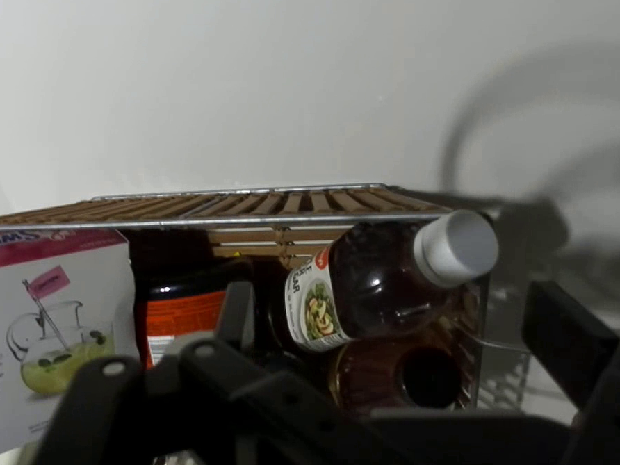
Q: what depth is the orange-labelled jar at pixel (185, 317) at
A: 32.2 cm.
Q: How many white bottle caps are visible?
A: One
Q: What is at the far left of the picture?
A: A pink and white package with a pitcher pictured on it
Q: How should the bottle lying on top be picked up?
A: Grip it firmly around the body, not just by the cap
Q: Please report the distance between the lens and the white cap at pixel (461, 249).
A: 21.0 cm.
